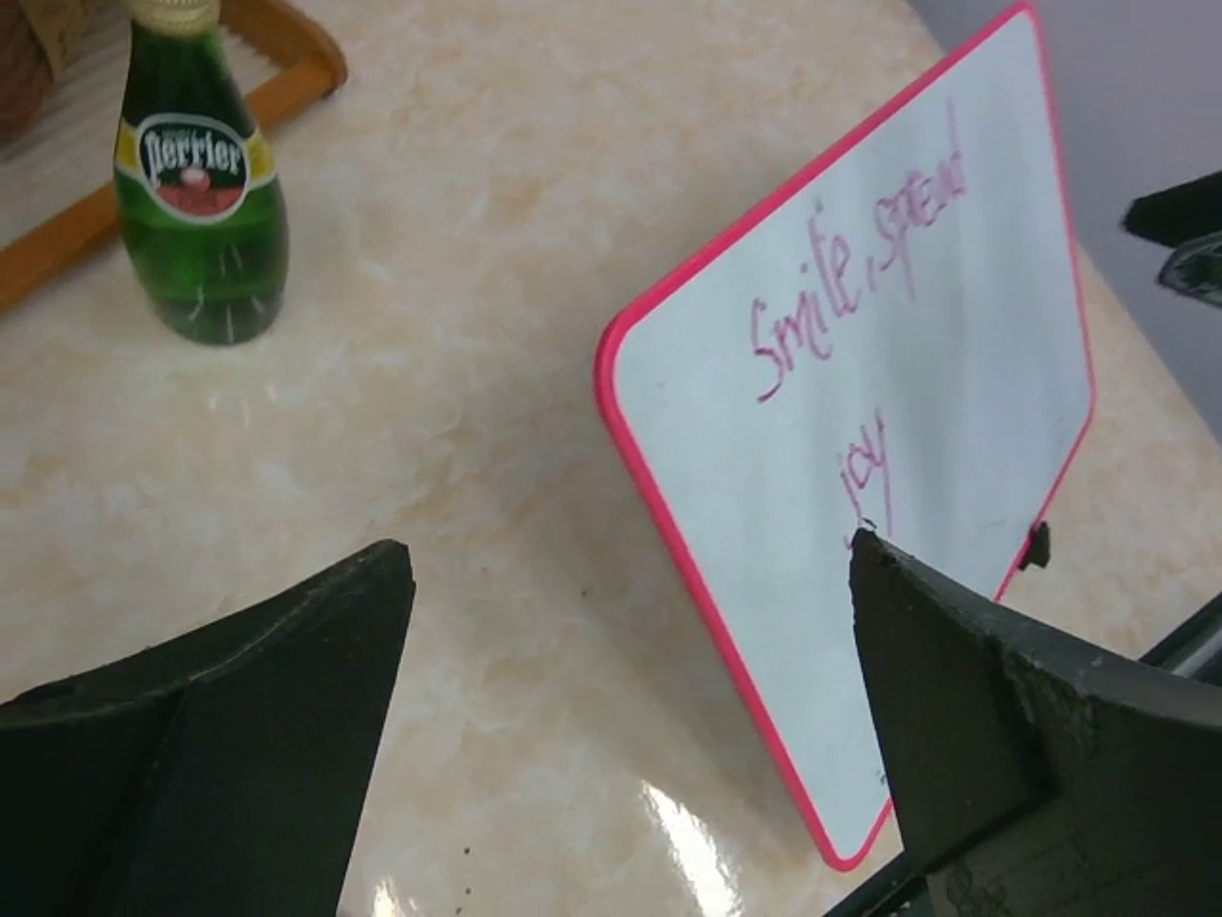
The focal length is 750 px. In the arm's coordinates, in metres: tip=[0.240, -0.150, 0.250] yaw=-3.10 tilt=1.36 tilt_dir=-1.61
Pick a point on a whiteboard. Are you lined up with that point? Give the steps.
Whiteboard: at (867, 358)
Where the gripper would land, going straight down: (454, 717)
Gap right in the picture ≈ 0.148 m
Gap up in the picture ≈ 0.142 m
Picture right, in the arm's axes = (cos(yaw), sin(yaw)) = (cos(-3.10), sin(-3.10)) = (-0.999, -0.042)
Picture up, in the arm's axes = (-sin(yaw), cos(yaw)) = (0.042, -0.999)
Move = gap right × picture right + gap up × picture up = 0.148 × (-0.999, -0.042) + 0.142 × (0.042, -0.999) = (-0.142, -0.148) m
Target = tip + move = (0.240, -0.150) + (-0.142, -0.148) = (0.098, -0.298) m
Length of the move = √((-0.142)² + (-0.148)²) = 0.205 m
Lined up (within 0.02 m)? 0.205 ≥ 0.02, so no
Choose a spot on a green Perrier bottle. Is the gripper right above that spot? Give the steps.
Green Perrier bottle: at (197, 186)
Where the gripper would land, going straight down: (454, 717)
Gap right in the picture ≈ -0.135 m
Gap up in the picture ≈ 0.174 m
Picture right, in the arm's axes = (cos(yaw), sin(yaw)) = (cos(-3.10), sin(-3.10)) = (-0.999, -0.042)
Picture up, in the arm's axes = (-sin(yaw), cos(yaw)) = (0.042, -0.999)
Move = gap right × picture right + gap up × picture up = -0.135 × (-0.999, -0.042) + 0.174 × (0.042, -0.999) = (0.142, -0.168) m
Target = tip + move = (0.240, -0.150) + (0.142, -0.168) = (0.382, -0.318) m
Length of the move = √(0.142² + (-0.168)²) = 0.220 m
Lined up (within 0.02 m)? 0.220 ≥ 0.02, so no
